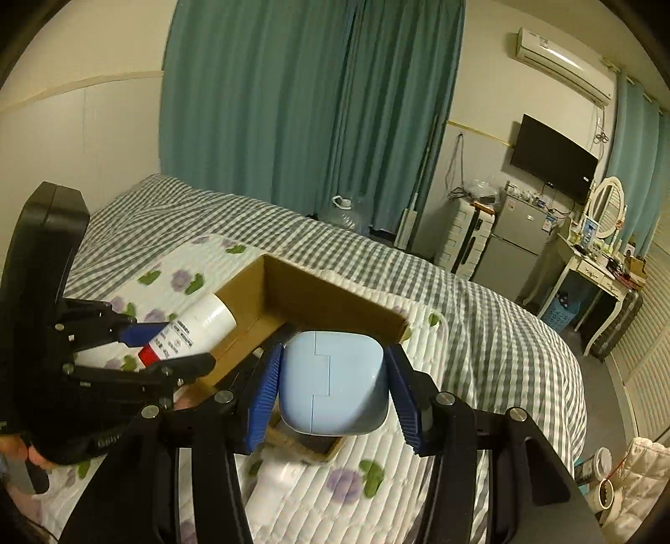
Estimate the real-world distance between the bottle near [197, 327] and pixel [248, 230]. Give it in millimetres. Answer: 455
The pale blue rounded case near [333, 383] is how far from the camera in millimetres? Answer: 97
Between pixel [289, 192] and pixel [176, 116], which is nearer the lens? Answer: pixel [176, 116]
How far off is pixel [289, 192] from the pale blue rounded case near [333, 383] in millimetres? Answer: 1888
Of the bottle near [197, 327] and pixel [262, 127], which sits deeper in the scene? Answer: pixel [262, 127]
